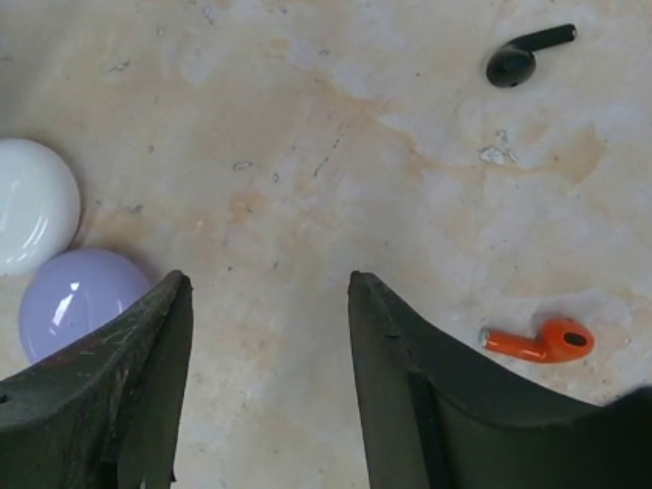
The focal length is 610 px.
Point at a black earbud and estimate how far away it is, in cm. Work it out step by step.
Pixel: (511, 65)
Edges: (491, 83), (557, 26)
Apparent size = √((557 - 491)² + (83 - 26)²) = 87 px
Physical size ≈ 2.9 cm
Depth = focal length × physical size / apparent size = 610 × 2.9 / 87 = 20.3 cm
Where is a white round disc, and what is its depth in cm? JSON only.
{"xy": [13, 195], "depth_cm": 20.8}
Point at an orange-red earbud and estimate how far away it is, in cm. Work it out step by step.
Pixel: (562, 339)
Edges: (494, 351), (591, 333)
Apparent size = √((591 - 494)² + (351 - 333)²) = 99 px
Physical size ≈ 3.0 cm
Depth = focal length × physical size / apparent size = 610 × 3.0 / 99 = 18.5 cm
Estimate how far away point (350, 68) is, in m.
0.212
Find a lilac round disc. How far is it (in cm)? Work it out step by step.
Pixel: (84, 288)
Edges: (18, 325), (130, 262)
Apparent size = √((130 - 18)² + (325 - 262)²) = 129 px
Physical size ≈ 4.4 cm
Depth = focal length × physical size / apparent size = 610 × 4.4 / 129 = 20.8 cm
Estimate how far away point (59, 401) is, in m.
0.073
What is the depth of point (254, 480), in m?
0.208
